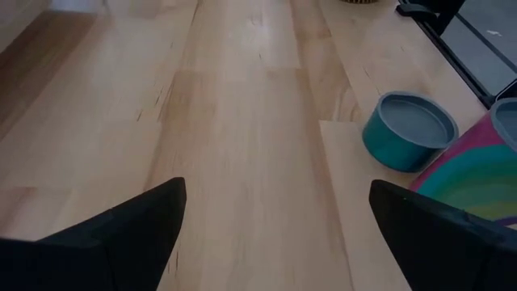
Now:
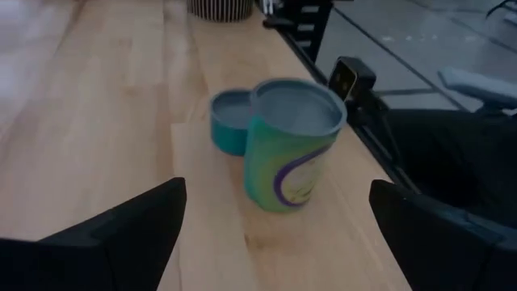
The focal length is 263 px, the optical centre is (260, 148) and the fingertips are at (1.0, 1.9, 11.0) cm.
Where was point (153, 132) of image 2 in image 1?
[302, 128]
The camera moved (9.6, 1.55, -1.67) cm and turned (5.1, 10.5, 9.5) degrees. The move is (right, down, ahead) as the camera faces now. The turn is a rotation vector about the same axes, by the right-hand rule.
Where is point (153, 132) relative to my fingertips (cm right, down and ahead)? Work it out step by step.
In image 1: (302, 128)
Lens distortion: small
Corrected for the turn = (302, 128) rotated by (-5.1, -10.5, -9.5) degrees = (252, 149)
Shift in x = 252 - 153 = 99 px
Pixels from centre = 252 - 260 = -8 px
Depth = (focal length × move right - pixels from centre × move ahead) / shift = (263 × 9.6 - (-8) × (-1.67)) / 99 = (2524.8 - 13.36) / 99 = 2511.44 / 99 = 25.4 cm
Right of the camera = (x - centre x) × depth / focal length = (153 - 260) × 25.4 / 263 = -10.3 cm
Down from the camera = (y - centre y) × depth / focal length = (132 - 148) × 25.4 / 263 = -1.5 cm
Offset = (right, down, depth) - fingertips = (-10.3, -1.5, 25.4) - (1.0, 1.9, 11.0) = (-11.3, -3.4, 14.4) cm
If I closed now, would that point be between the fingertips? no
